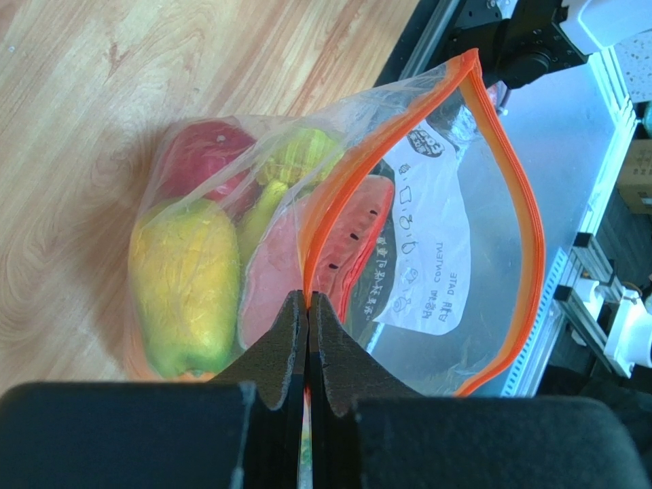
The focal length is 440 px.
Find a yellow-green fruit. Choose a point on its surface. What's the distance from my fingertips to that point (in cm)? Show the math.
Where the fingertips would meet: at (308, 305), depth: about 14.9 cm
Yellow-green fruit: at (182, 286), depth: about 22.5 cm
Forward = object depth - fingertip depth = 22.5 - 14.9 = 7.6 cm
Right of the fingertips: about -6.5 cm
Down from the fingertips: about 0.1 cm
Total distance = sqrt(forward^2 + right^2 + down^2) = sqrt(7.6^2 + (-6.5)^2 + 0.1^2) = 10.0 cm
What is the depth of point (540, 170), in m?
0.689
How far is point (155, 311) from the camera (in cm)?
22.9
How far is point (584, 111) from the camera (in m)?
0.752
